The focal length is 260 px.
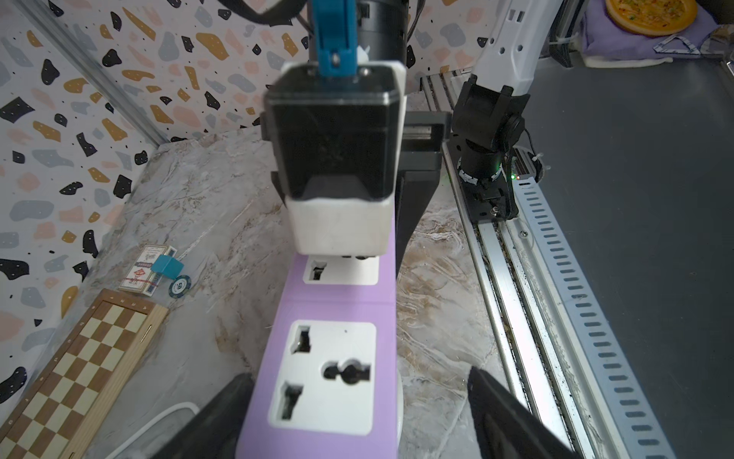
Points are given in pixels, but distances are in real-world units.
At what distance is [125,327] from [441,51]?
78.7 centimetres

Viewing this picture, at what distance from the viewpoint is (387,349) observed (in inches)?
3.20

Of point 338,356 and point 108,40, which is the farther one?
point 108,40

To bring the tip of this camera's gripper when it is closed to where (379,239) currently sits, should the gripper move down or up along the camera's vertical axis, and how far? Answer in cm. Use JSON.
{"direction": "up", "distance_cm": 5.0}

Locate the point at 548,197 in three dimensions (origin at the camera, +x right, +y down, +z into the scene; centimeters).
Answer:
(29.7, -6.1, 41.2)

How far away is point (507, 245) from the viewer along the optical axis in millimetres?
384

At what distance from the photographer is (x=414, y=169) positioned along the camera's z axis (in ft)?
0.451

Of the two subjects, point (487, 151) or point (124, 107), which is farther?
point (124, 107)

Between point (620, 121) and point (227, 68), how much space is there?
0.812 meters

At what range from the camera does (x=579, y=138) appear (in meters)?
0.463

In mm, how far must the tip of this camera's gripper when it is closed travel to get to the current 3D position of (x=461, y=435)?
265

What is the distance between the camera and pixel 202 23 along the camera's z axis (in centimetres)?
53.3

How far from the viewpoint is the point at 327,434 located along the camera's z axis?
7.0cm

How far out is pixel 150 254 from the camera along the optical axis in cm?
47.5

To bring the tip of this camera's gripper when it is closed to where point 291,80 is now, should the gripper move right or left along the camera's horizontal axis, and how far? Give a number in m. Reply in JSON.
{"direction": "left", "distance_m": 0.017}

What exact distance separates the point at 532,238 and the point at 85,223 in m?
0.830

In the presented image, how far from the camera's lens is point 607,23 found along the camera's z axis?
53.7cm

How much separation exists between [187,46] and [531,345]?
821 mm

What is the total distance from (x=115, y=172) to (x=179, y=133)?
0.189 m

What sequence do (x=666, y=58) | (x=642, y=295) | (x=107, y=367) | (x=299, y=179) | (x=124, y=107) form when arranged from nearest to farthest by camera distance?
(x=299, y=179) → (x=642, y=295) → (x=107, y=367) → (x=666, y=58) → (x=124, y=107)

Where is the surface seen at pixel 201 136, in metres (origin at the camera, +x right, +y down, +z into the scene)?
(-0.456, -0.270, 0.728)

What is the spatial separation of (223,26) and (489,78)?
549 mm

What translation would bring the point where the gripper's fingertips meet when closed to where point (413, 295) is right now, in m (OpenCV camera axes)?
(0.073, 0.027, 0.276)

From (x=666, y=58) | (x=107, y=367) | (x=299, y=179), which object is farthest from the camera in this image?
(x=666, y=58)

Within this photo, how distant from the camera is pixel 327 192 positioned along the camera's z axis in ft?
0.234

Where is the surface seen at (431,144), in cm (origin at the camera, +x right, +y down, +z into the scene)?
(3.7, -4.8, 13.9)
